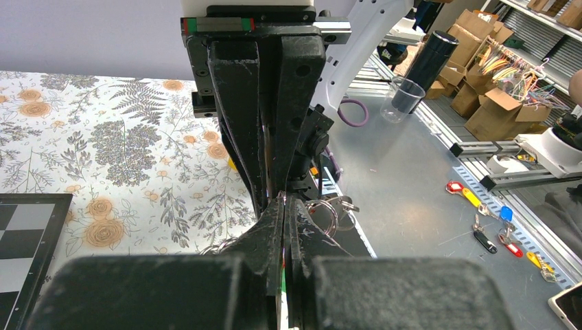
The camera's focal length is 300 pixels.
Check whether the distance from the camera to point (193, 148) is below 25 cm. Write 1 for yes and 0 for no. 0
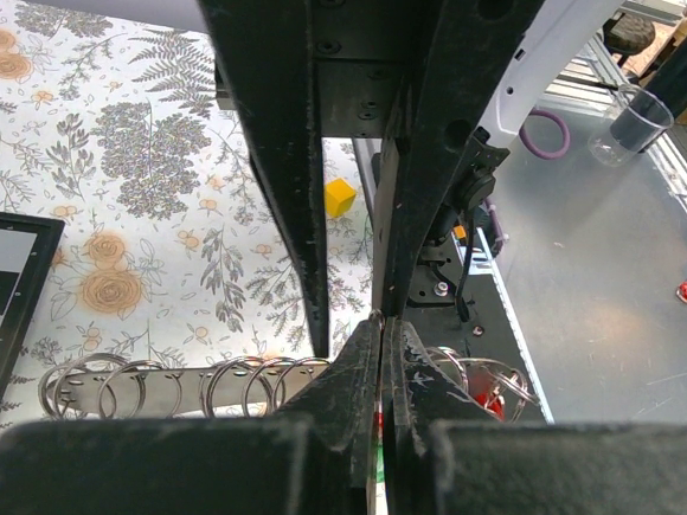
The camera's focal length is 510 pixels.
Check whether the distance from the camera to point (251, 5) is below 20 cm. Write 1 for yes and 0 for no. 1
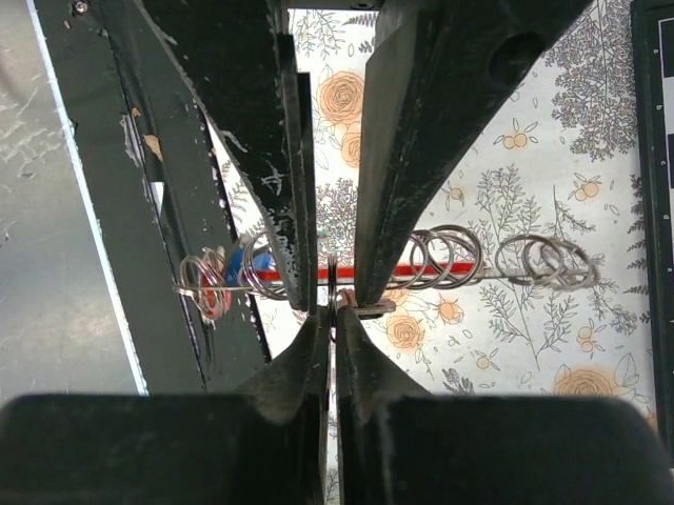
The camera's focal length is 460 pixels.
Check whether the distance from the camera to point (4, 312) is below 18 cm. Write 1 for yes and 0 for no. 0
